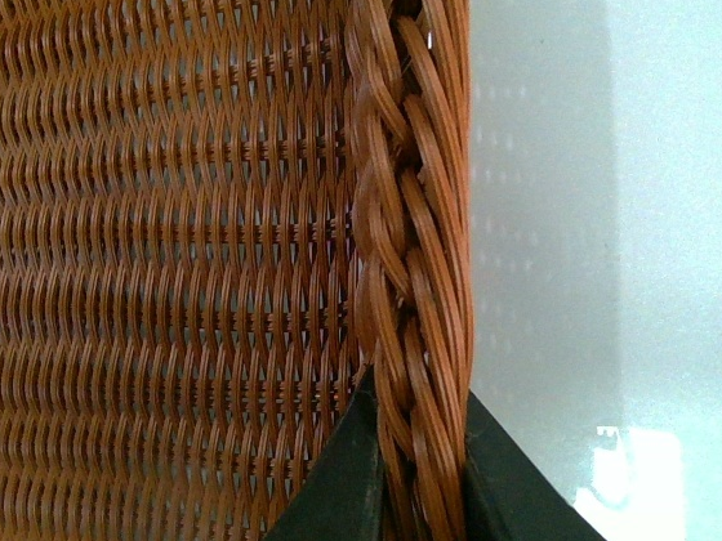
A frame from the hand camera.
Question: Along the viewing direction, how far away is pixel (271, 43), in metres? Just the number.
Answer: 0.152

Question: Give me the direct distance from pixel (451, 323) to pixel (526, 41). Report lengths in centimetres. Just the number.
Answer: 10.4

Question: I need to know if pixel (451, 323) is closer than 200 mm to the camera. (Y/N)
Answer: Y

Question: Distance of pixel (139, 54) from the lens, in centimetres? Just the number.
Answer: 16.4

